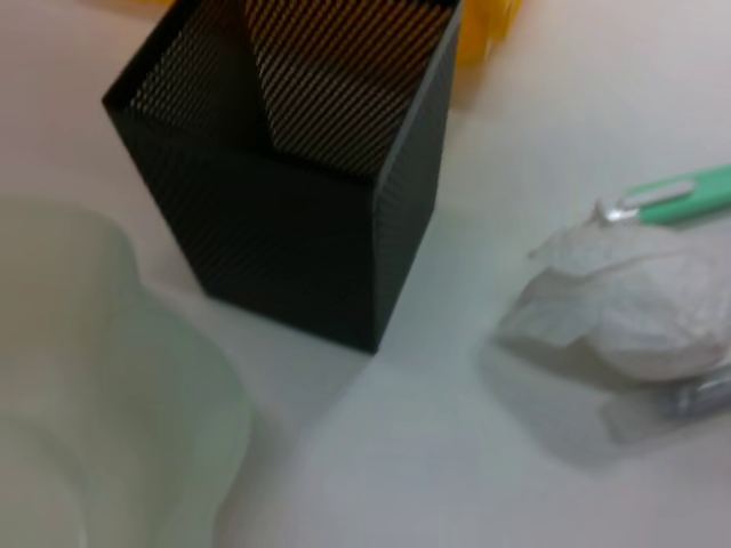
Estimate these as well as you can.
Report the depth value at the paper ball at column 629, row 301.
=> 20.9 cm
farther from camera: the green art knife at column 673, row 194 or the pen holder at column 297, row 194?
=> The green art knife
what depth is the surface at column 515, row 47 at
=> 32.3 cm
At what distance from the camera does the surface at column 727, row 155 appear?
=> 29.0 cm
What's the as-the-crow-flies distance from the surface at column 515, row 47 to the surface at column 396, row 293?
=> 14.4 cm
Work out how far the surface at column 637, row 401 is from the camera's viewpoint.
=> 24.3 cm
How far would I have to move to get from the paper ball at column 629, row 301 to the surface at column 300, row 426 in a straight line?
=> 11.6 cm
Length of the straight line joining the surface at column 727, row 155 and the green art knife at column 673, row 194?
=> 4.5 cm
